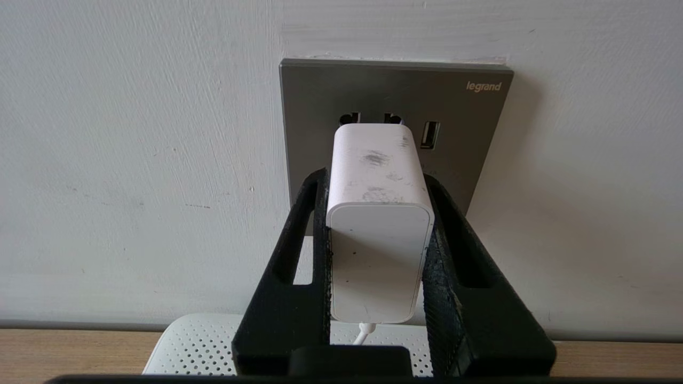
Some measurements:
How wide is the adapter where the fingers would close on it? 0.029m.
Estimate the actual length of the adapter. 0.072m.
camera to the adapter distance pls 0.100m.
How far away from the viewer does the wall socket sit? 0.133m.
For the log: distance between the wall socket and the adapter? 0.057m.
